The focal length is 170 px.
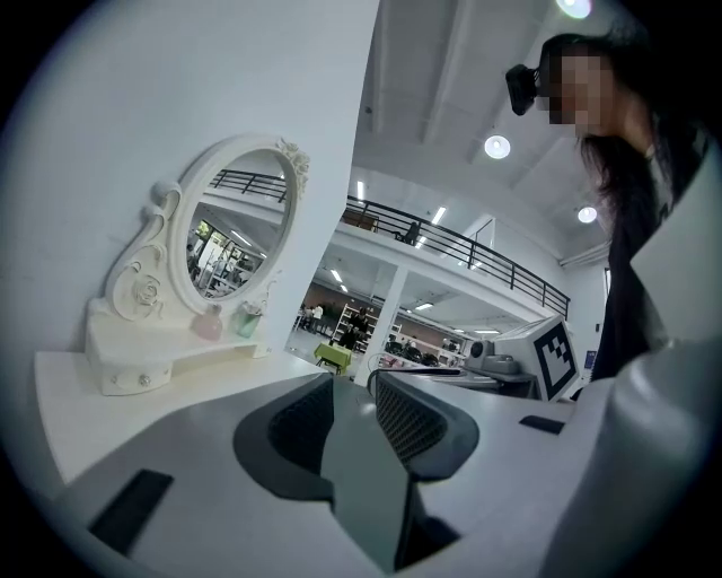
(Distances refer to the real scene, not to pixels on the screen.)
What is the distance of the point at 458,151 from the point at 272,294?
5396mm

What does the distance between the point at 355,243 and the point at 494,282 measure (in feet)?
10.008

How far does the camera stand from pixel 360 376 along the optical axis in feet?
9.238

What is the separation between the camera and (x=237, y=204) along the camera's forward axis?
341.5 cm

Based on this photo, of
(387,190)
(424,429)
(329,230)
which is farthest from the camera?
(387,190)

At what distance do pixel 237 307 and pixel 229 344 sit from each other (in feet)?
0.516

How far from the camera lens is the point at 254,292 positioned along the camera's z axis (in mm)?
641

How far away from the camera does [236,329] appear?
0.553 m

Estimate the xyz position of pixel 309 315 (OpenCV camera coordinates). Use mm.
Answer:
(-1865, 1027, 6164)

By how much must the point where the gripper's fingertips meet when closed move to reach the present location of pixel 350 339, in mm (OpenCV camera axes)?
(-223, 1121, 3689)

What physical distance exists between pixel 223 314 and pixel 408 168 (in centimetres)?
508.3

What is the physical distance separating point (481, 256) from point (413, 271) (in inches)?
78.76

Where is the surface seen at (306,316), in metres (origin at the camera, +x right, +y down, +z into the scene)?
(-2.000, 1.074, 6.171)

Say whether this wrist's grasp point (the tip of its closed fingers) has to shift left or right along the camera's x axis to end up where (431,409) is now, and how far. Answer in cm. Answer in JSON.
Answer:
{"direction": "right", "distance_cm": 2.4}

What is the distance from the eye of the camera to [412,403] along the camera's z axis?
0.076m

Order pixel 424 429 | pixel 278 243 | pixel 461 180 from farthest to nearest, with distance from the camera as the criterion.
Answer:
1. pixel 461 180
2. pixel 278 243
3. pixel 424 429

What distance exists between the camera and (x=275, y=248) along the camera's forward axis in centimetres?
72.8

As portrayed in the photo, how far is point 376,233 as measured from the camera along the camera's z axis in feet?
11.863

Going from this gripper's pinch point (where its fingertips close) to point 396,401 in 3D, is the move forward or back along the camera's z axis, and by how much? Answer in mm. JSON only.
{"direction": "back", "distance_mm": 21}

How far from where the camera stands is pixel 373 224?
355.6 cm

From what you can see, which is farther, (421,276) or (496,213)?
(496,213)

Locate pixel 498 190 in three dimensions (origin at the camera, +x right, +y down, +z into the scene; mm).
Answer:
(3775, -2675, 3504)

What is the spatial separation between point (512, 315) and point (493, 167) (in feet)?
12.583

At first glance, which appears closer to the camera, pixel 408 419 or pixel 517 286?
pixel 408 419

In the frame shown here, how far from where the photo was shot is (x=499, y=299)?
3.052 metres

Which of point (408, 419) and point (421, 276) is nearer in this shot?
point (408, 419)

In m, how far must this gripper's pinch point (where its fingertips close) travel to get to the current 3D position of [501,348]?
0.127
